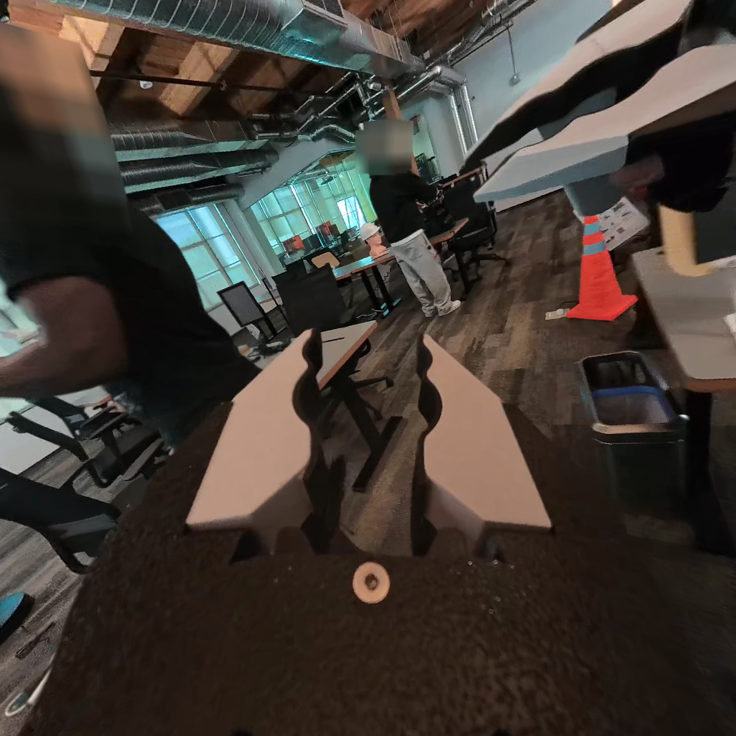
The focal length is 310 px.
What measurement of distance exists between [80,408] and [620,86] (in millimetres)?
3973

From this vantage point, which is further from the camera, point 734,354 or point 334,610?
point 734,354

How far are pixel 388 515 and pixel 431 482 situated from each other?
1.512 meters

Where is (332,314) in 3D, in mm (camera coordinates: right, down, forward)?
(-254, -379, 2189)

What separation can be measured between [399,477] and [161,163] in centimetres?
544.8

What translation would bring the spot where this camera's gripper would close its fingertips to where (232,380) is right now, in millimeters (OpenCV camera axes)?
(-320, 44, 575)

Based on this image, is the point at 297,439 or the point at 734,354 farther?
the point at 734,354

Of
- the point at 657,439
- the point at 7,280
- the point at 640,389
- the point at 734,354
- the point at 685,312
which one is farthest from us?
the point at 640,389

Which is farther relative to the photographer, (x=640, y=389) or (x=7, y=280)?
(x=640, y=389)

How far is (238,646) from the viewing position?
0.141 feet

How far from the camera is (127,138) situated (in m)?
3.446

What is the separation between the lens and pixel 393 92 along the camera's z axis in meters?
4.903

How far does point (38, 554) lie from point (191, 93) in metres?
5.026

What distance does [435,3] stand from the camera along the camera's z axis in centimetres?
414.7

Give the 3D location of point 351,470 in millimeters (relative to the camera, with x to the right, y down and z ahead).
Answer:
(-94, 591, 1785)

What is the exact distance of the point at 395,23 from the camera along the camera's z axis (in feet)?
14.500

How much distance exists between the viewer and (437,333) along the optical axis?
2.883m

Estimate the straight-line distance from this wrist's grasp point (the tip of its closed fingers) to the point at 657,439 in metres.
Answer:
1.080

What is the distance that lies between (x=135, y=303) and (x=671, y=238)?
891 millimetres

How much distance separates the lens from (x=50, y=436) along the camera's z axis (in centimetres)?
193.0

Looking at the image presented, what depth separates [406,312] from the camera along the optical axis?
12.331 ft

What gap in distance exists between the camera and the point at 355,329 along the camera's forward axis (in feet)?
5.804

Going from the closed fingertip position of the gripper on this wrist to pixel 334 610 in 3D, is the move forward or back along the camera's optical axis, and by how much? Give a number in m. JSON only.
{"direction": "back", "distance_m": 0.106}

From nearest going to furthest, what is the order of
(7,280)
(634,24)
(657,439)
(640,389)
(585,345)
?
(634,24) → (7,280) → (657,439) → (640,389) → (585,345)

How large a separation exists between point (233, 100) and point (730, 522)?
6837 millimetres

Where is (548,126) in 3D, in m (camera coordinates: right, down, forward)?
(0.097, -0.130, 0.167)

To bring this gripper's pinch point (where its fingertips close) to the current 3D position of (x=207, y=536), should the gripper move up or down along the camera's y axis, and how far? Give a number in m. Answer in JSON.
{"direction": "down", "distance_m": 0.048}
